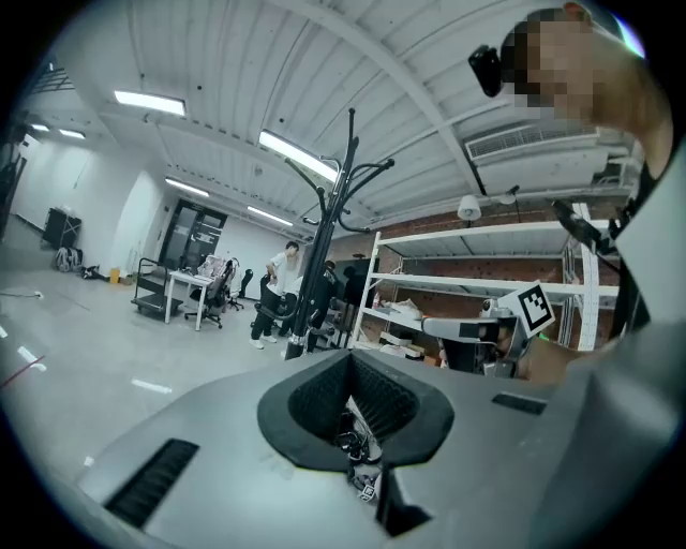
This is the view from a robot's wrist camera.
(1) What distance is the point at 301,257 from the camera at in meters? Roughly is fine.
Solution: 5.7
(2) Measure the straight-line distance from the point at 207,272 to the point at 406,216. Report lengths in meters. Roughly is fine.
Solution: 3.6
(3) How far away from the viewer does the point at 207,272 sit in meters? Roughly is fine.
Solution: 2.4
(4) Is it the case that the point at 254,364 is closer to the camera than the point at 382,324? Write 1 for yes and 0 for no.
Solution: 1
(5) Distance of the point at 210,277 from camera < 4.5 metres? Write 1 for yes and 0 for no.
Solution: 1
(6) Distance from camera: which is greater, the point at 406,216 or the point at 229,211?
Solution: point at 229,211
